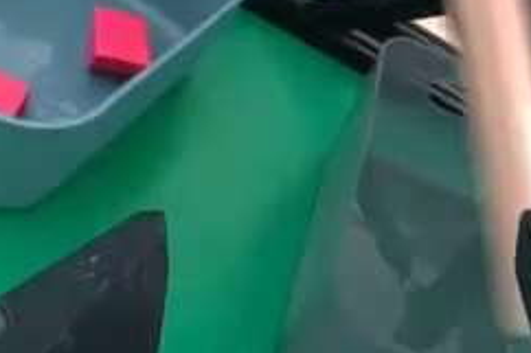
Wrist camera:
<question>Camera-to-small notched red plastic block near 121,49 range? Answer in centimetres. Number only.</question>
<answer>37.0</answer>
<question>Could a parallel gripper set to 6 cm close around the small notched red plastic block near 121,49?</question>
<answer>Yes.</answer>
